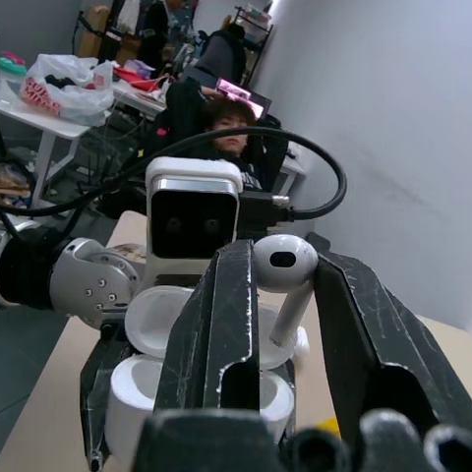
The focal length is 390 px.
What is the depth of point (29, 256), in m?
0.271
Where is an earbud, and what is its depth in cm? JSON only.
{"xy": [285, 260], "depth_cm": 9.5}
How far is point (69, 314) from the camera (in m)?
0.278
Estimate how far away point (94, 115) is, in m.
1.471
